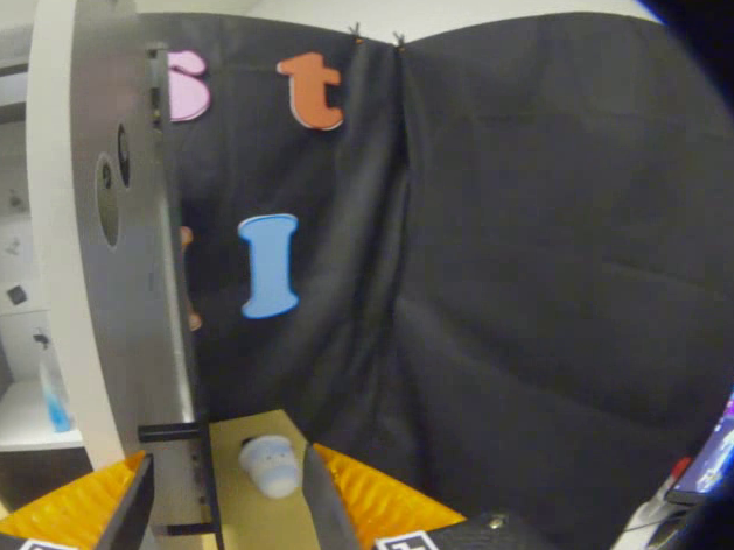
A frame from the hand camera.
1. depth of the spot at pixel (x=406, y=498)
around 105 millimeters
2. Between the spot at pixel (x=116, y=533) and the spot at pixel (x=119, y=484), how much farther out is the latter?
around 26 millimeters
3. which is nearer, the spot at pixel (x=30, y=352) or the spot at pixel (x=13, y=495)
the spot at pixel (x=13, y=495)
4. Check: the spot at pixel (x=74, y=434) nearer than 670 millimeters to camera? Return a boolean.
true
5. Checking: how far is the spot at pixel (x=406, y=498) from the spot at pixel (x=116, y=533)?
around 89 millimeters
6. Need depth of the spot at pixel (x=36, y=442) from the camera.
around 338 millimeters
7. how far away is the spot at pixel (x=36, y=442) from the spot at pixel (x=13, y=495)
around 179 millimeters
